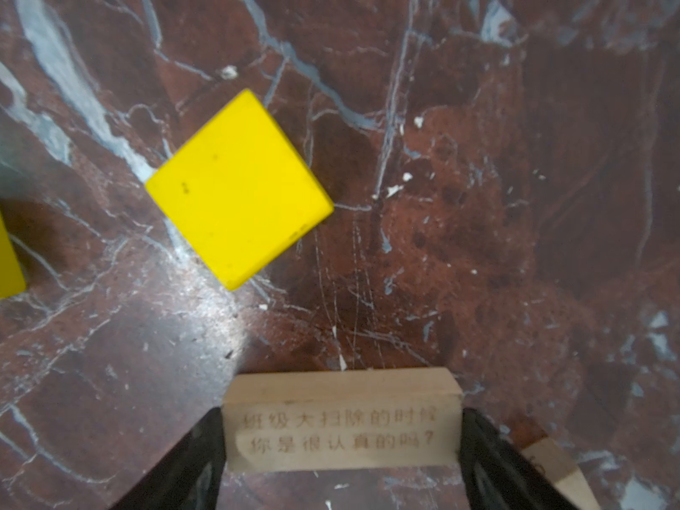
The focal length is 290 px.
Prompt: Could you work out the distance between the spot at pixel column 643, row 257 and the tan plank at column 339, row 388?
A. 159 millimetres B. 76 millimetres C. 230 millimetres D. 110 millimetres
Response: D

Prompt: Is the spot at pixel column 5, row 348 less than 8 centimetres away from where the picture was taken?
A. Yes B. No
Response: B

